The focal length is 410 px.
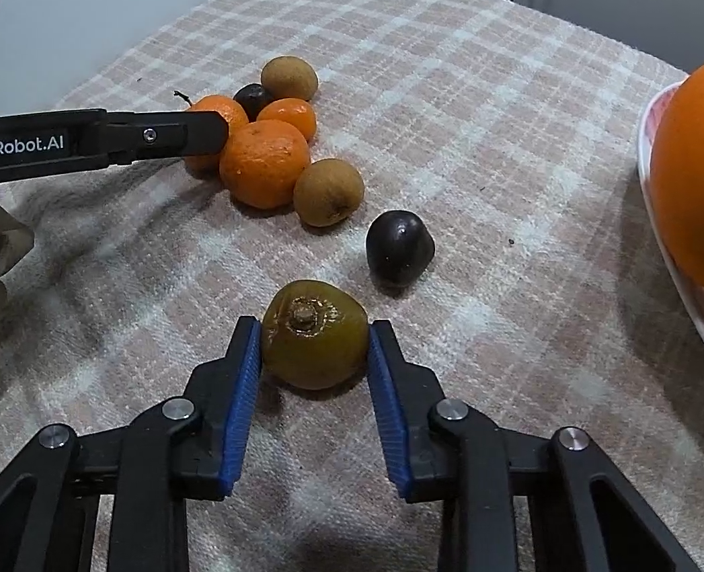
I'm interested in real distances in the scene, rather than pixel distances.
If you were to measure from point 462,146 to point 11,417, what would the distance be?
9.31 inches

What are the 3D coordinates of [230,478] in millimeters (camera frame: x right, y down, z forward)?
(-22, 37, 70)

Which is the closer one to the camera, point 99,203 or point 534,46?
point 99,203

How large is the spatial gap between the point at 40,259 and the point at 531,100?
269mm

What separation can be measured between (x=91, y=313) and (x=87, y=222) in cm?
5.7

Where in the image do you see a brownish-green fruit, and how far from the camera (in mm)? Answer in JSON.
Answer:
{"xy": [315, 343], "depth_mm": 109}

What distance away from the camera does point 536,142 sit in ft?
0.557

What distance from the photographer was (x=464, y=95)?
7.51 inches

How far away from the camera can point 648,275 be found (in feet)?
0.431

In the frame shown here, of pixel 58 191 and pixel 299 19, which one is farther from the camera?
pixel 299 19

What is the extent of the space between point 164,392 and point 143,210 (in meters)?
0.093

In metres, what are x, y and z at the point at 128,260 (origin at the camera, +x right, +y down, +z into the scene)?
(-0.098, -0.009, 0.164)

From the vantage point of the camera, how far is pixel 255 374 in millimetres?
105

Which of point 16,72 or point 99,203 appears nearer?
point 99,203

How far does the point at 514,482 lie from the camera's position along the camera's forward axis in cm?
7.1

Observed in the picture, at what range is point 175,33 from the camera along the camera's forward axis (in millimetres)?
282

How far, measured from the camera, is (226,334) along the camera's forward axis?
5.60 inches

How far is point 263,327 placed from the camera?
0.381 feet
